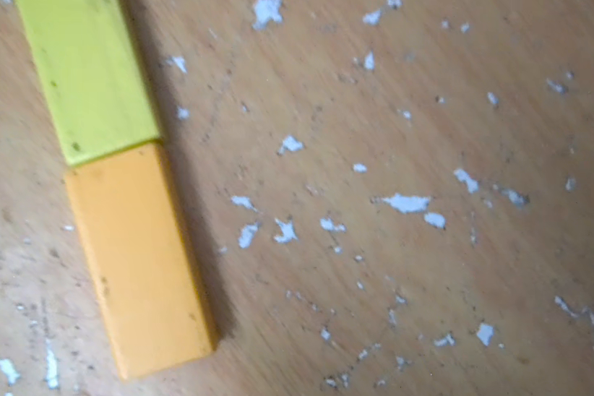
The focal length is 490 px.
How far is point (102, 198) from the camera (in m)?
0.140
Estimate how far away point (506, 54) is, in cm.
15.4
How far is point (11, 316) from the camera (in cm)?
15.5
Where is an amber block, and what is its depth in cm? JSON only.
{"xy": [144, 264], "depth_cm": 14.0}
